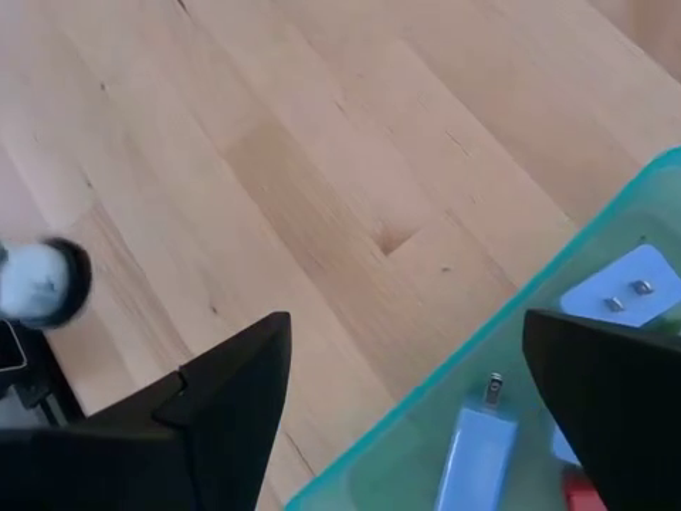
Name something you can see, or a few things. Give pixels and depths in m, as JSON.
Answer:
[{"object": "hourglass", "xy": [29, 277], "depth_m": 0.236}]

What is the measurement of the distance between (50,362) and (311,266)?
8.38 inches

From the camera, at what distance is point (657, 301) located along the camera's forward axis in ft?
0.602

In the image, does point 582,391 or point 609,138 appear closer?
point 582,391

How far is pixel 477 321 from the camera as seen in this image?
0.258 meters

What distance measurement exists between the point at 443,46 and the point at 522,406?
0.725 ft

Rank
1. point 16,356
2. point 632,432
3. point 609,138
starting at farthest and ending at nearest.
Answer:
point 16,356 > point 609,138 > point 632,432

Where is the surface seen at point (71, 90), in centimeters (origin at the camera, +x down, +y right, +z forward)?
(-13.1, -21.2, 37.6)

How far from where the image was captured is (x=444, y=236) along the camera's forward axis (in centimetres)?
27.0

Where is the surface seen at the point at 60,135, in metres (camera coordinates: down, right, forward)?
(-0.094, -0.218, 0.373)

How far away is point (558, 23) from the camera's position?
26.5 centimetres

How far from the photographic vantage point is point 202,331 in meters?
0.312

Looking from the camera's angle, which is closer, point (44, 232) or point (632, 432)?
point (632, 432)

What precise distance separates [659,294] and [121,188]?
34.3 centimetres

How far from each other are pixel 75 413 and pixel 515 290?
311 mm

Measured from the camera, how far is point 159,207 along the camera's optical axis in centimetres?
33.5

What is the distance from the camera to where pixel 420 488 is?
25.6cm

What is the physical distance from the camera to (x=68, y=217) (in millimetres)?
360
